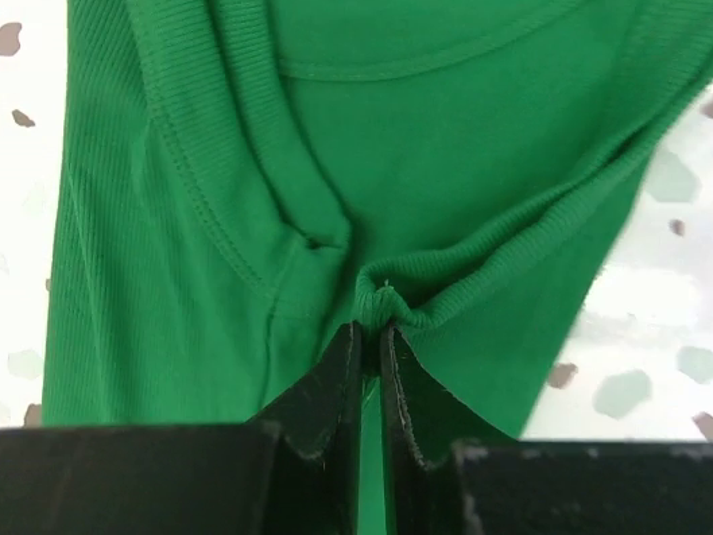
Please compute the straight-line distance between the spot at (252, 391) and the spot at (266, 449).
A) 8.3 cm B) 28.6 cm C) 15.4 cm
C
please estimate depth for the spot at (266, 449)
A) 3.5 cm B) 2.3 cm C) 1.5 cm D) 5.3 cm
A
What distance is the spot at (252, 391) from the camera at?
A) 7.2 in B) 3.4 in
A
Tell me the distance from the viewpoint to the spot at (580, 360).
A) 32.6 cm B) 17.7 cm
B
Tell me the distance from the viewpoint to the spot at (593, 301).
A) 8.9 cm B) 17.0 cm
B
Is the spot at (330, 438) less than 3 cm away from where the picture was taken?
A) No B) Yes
A
